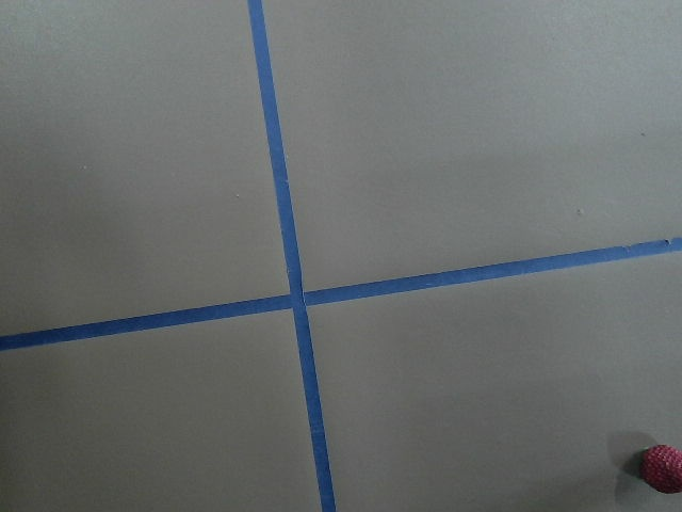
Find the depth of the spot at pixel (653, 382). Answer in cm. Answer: About 35.1 centimetres.
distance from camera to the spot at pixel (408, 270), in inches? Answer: Roughly 13.7 inches from the viewpoint.
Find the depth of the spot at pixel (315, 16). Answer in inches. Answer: Somewhere near 13.7 inches.
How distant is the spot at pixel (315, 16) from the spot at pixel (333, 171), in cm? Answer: Around 10.9 centimetres, point to point.
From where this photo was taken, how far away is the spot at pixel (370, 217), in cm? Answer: The camera is 34.8 centimetres from the spot at pixel (370, 217).
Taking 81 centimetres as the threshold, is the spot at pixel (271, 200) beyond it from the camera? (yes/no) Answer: No
